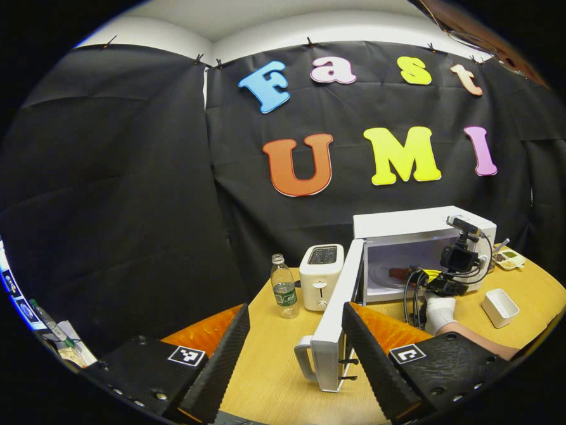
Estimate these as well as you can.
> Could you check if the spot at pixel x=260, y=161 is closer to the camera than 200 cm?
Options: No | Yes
Yes
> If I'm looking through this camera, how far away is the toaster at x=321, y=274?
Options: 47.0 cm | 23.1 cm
47.0 cm
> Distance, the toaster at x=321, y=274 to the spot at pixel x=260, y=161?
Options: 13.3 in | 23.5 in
23.5 in
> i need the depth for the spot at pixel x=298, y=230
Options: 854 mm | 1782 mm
854 mm
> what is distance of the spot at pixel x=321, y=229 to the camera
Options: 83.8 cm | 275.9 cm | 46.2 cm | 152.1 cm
83.8 cm
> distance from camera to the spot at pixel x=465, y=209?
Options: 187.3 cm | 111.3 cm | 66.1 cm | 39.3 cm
66.1 cm
